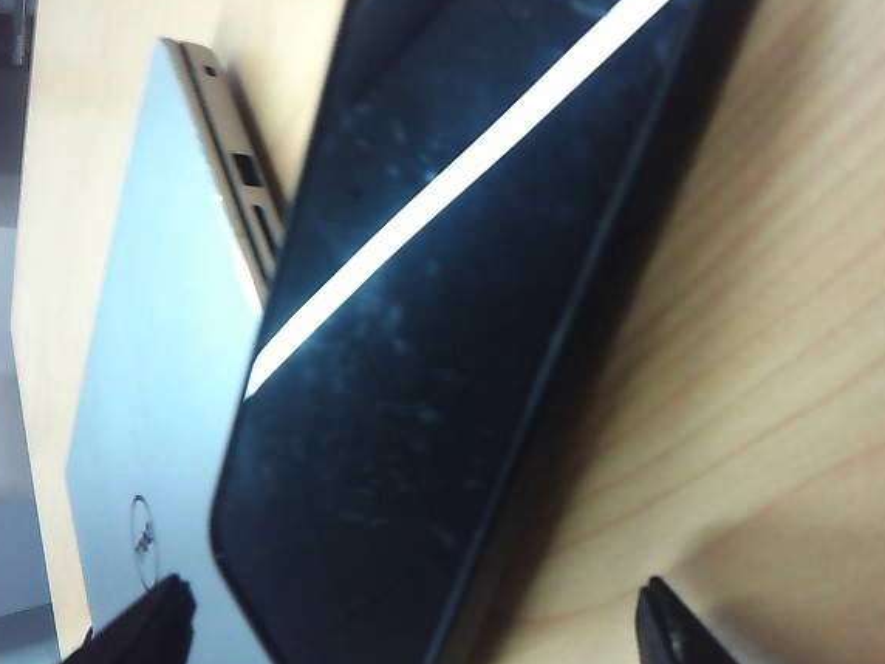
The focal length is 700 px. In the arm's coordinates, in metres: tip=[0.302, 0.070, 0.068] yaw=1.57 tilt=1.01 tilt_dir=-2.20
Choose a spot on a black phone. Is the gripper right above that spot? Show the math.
Black phone: at (514, 107)
Spot straight below the gripper: (606, 550)
Gap right in the image ≈ -0.005 m
Gap up in the image ≈ 0.072 m
Image right, in the arm's axes = (cos(yaw), sin(yaw)) = (cos(1.57), sin(1.57)) = (0.001, 1.000)
Image up, in the arm's axes = (-sin(yaw), cos(yaw)) = (-1.000, 0.001)
Move = gap right × image right + gap up × image up = -0.005 × (0.001, 1.000) + 0.072 × (-1.000, 0.001) = (-0.072, -0.005) m
Goal = tip + move = (0.302, 0.070) + (-0.072, -0.005) = (0.230, 0.065) m
Distance to move = √((-0.072)² + (-0.005)²) = 0.072 m
Lined up (within 0.02 m)? 0.072 ≥ 0.02, so no
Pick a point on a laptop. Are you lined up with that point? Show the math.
Laptop: at (198, 226)
Spot straight below the gripper: (606, 550)
Gap right in the image ≈ -0.139 m
Gap up in the image ≈ 0.063 m
Image right, in the arm's axes = (cos(yaw), sin(yaw)) = (cos(1.57), sin(1.57)) = (0.001, 1.000)
Image up, in the arm's axes = (-sin(yaw), cos(yaw)) = (-1.000, 0.001)
Move = gap right × image right + gap up × image up = -0.139 × (0.001, 1.000) + 0.063 × (-1.000, 0.001) = (-0.063, -0.139) m
Goal = tip + move = (0.302, 0.070) + (-0.063, -0.139) = (0.239, -0.069) m
Distance to move = √((-0.063)² + (-0.139)²) = 0.153 m
Lined up (within 0.02 m)? 0.153 ≥ 0.02, so no
